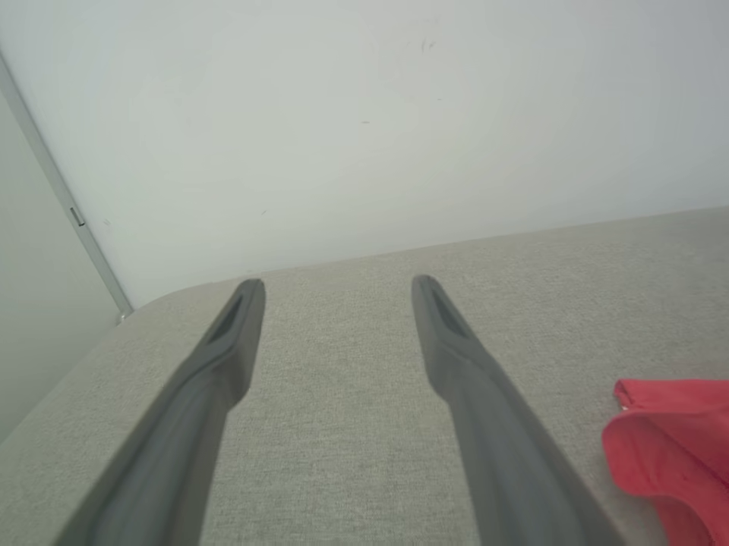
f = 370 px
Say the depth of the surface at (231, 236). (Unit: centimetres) 71.3 centimetres
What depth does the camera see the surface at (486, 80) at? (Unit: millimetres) 565 millimetres
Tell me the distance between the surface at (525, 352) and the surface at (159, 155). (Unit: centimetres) 65.8 centimetres
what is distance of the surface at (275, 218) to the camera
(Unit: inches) 27.2 inches
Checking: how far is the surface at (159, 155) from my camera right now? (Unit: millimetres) 641 millimetres
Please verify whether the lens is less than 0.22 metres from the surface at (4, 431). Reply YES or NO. NO
